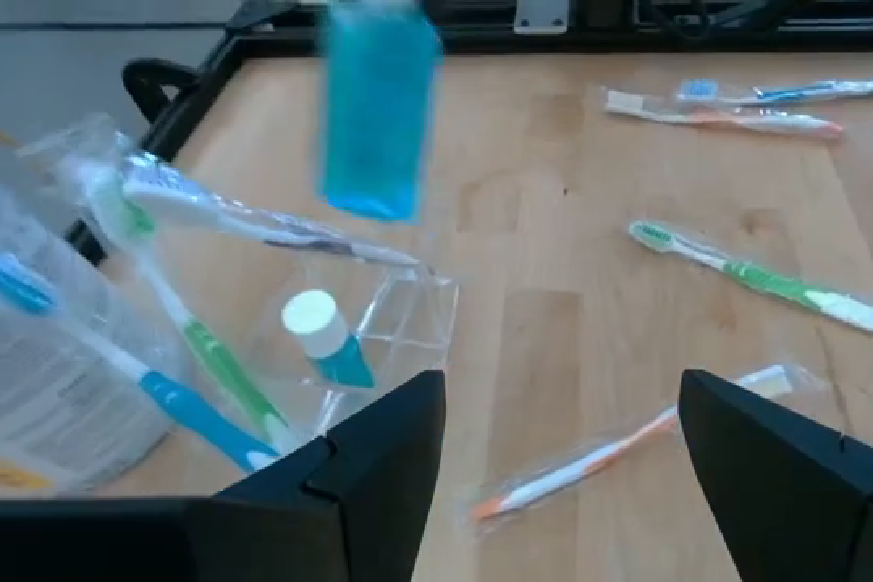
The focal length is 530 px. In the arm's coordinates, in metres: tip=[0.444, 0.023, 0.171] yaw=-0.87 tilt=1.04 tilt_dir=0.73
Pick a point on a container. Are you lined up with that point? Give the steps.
Container: at (379, 330)
Where the gripper would land if lowered straight down: (557, 572)
Error right in the picture ~ -0.104 m
Error up in the picture ~ 0.137 m
Picture right, in the arm's axes = (cos(yaw), sin(yaw)) = (cos(-0.87), sin(-0.87)) = (0.645, -0.764)
Picture up, in the arm's axes = (-sin(yaw), cos(yaw)) = (0.764, 0.645)
Move = error right * picture right + error up * picture up = -0.104 * (0.645, -0.764) + 0.137 * (0.764, 0.645) = (0.038, 0.168) m
Target = tip + move = (0.444, 0.023) + (0.038, 0.168) = (0.482, 0.191) m
Length of the move = sqrt(0.038**2 + 0.168**2) = 0.172 m
Lined up (within 0.02 m)? 0.172 >= 0.02, so no
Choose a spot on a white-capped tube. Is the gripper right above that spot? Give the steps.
White-capped tube: at (319, 330)
Where the gripper would land if lowered straight down: (557, 572)
Error right in the picture ~ -0.093 m
Error up in the picture ~ 0.071 m
Picture right, in the arm's axes = (cos(yaw), sin(yaw)) = (cos(-0.87), sin(-0.87)) = (0.645, -0.764)
Picture up, in the arm's axes = (-sin(yaw), cos(yaw)) = (0.764, 0.645)
Move = error right * picture right + error up * picture up = -0.093 * (0.645, -0.764) + 0.071 * (0.764, 0.645) = (-0.006, 0.117) m
Target = tip + move = (0.444, 0.023) + (-0.006, 0.117) = (0.438, 0.140) m
Length of the move = sqrt((-0.006)**2 + 0.117**2) = 0.117 m
Lined up (within 0.02 m)? 0.117 >= 0.02, so no
